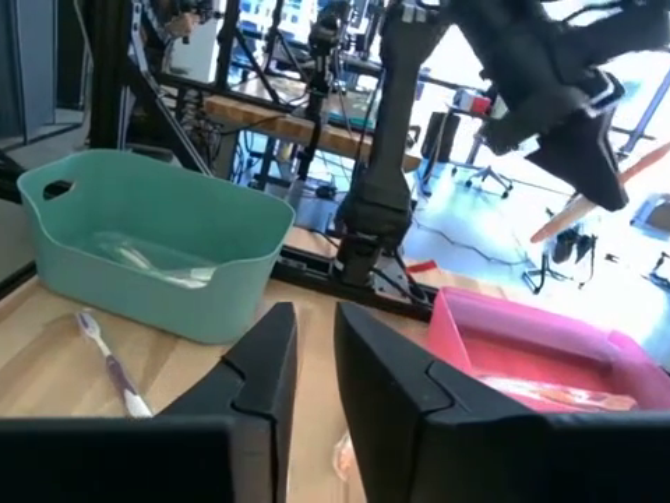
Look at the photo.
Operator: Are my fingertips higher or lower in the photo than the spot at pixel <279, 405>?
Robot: Higher.
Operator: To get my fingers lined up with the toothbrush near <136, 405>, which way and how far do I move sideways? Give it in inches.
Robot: 5.3 in to the left.
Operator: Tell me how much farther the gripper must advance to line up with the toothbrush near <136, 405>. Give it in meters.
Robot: 0.217 m.
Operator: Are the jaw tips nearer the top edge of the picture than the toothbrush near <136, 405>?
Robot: Yes.
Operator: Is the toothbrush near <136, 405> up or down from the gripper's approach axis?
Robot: Down.
